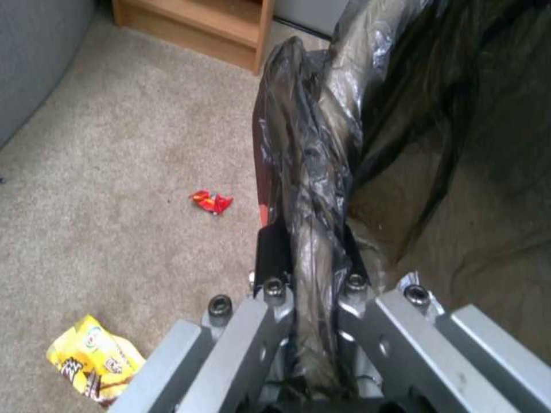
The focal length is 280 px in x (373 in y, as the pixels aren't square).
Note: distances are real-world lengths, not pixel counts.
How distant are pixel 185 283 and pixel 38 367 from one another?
0.614 feet

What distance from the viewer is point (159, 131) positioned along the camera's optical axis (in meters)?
0.59

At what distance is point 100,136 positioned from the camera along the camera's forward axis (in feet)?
1.77

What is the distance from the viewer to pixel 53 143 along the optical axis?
50.5 cm

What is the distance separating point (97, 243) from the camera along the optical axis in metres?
0.43

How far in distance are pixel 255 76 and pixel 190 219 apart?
436mm

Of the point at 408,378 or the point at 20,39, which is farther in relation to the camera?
the point at 20,39

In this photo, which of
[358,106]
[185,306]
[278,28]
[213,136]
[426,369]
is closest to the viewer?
[426,369]

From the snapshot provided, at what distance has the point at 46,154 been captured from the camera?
1.603 feet

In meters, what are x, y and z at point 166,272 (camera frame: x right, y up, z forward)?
(-0.168, -0.070, 0.441)

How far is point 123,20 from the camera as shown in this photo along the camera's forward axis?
2.475 ft

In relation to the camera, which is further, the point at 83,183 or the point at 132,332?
the point at 83,183

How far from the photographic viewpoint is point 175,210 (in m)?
0.50

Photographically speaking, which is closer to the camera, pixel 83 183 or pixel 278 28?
pixel 83 183

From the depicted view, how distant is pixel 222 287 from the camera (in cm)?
45.3

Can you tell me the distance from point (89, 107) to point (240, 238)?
374mm

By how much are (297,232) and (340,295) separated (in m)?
0.02

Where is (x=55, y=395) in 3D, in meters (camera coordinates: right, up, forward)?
(-0.258, -0.162, 0.334)

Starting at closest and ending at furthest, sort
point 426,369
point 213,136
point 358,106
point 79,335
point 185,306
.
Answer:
point 426,369, point 358,106, point 79,335, point 185,306, point 213,136

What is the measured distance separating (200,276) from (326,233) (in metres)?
0.38

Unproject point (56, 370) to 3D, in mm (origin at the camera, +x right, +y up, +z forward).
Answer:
(-268, -146, 348)

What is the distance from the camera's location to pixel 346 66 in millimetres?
131

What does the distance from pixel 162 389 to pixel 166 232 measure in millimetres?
433
